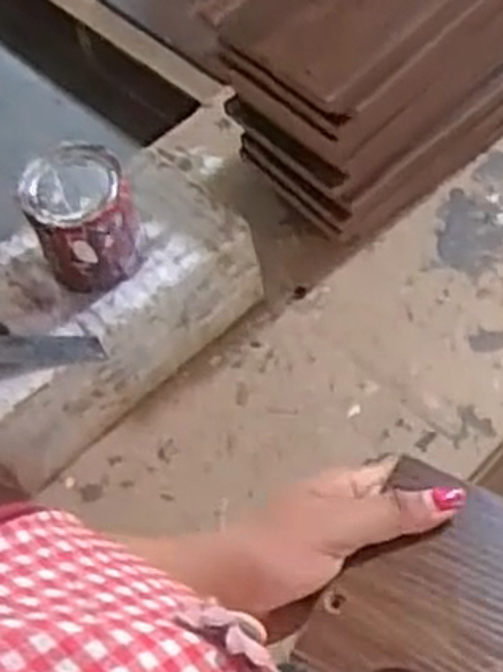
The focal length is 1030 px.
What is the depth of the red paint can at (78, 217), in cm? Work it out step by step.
Opposite edges: (50, 148), (118, 284)
Actual size ≈ 9.5 cm
Size in the image = √((118 - 50)² + (284 - 148)²) = 152 px
Depth = focal length · actual size / size in the image = 1030 · 9.5 / 152 = 64.4 cm
